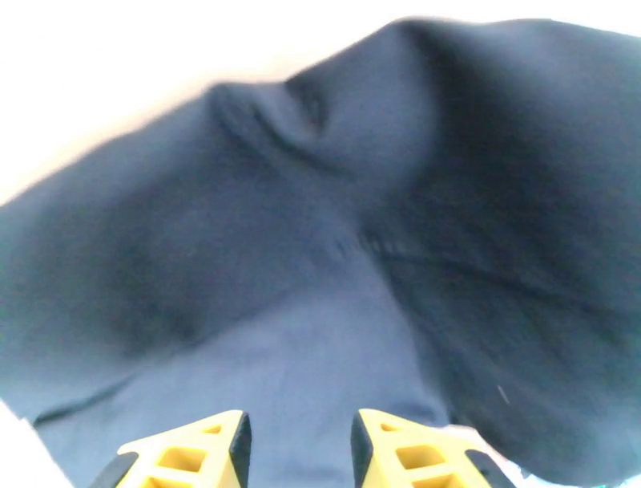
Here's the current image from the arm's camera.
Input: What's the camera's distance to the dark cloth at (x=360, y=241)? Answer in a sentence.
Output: The dark cloth at (x=360, y=241) sits 17.4 cm from the camera.
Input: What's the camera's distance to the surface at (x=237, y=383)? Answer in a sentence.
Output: The surface at (x=237, y=383) sits 15.1 cm from the camera.
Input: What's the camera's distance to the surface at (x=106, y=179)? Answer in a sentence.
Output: The surface at (x=106, y=179) sits 12.7 cm from the camera.
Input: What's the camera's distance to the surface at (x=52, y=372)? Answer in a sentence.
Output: The surface at (x=52, y=372) sits 11.7 cm from the camera.
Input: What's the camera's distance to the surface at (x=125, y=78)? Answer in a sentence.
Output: The surface at (x=125, y=78) sits 12.5 cm from the camera.
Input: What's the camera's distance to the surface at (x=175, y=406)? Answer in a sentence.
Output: The surface at (x=175, y=406) sits 14.0 cm from the camera.
